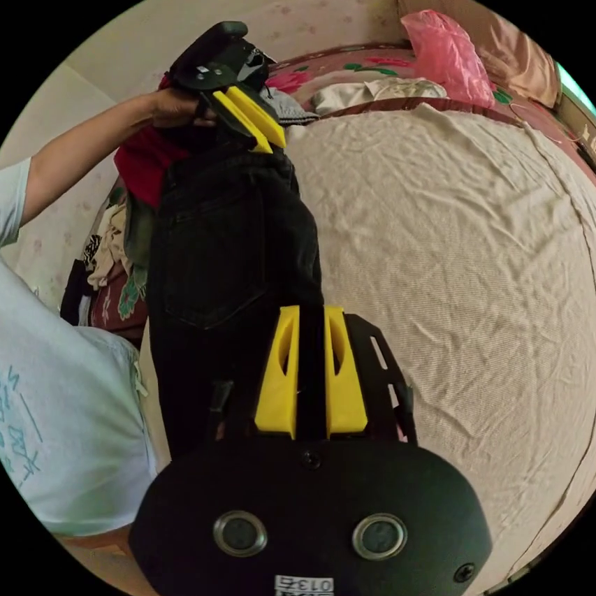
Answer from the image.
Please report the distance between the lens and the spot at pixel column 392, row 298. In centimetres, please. I'd estimate 21.6 centimetres.
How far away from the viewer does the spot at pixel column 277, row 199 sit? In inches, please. Maybe 9.7 inches.
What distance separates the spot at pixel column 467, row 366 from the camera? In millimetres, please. Close to 164 millimetres.
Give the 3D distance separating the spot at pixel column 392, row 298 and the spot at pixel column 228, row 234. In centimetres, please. I get 23.8 centimetres.
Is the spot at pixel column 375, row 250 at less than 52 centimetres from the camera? yes
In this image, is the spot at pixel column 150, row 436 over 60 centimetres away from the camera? no
